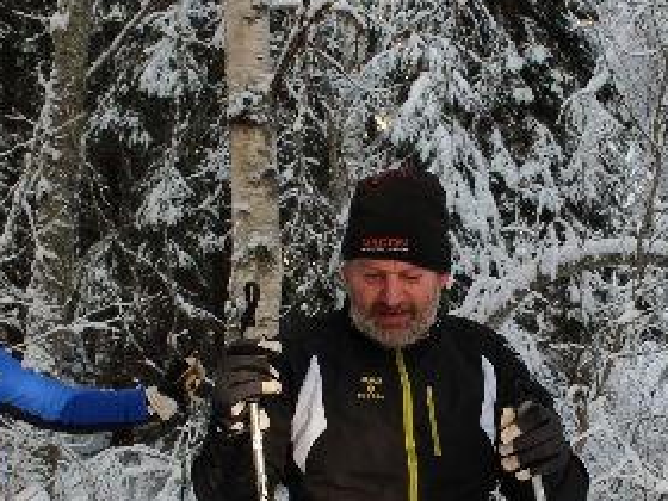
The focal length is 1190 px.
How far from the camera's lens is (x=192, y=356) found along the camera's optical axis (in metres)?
4.06

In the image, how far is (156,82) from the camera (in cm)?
1228

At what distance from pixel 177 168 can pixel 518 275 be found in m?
7.64

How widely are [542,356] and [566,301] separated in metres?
1.90

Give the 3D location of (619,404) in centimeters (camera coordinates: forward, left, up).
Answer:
(768, -188, -101)

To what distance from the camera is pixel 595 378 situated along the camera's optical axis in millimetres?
7494

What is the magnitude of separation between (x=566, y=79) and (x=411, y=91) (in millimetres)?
2394

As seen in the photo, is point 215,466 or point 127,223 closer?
point 215,466

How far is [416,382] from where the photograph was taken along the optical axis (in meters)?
2.75

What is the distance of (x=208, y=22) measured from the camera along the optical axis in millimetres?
12145

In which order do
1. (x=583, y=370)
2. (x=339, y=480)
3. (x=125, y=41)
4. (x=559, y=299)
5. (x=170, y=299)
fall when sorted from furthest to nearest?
(x=170, y=299)
(x=559, y=299)
(x=125, y=41)
(x=583, y=370)
(x=339, y=480)

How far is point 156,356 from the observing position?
52.7ft

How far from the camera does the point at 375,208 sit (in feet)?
9.04

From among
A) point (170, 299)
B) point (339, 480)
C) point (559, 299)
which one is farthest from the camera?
point (170, 299)

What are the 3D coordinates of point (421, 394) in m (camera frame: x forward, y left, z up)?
(2.74, -0.20, -0.33)

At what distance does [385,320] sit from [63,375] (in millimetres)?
8569

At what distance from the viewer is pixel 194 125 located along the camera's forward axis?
12587 mm

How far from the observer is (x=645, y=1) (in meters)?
7.78

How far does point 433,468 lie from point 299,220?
7208mm

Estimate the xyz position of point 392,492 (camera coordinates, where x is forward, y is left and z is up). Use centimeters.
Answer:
(266, -13, -55)

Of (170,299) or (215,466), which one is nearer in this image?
(215,466)

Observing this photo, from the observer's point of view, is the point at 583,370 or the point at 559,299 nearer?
the point at 583,370

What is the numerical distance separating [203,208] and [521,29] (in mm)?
3947
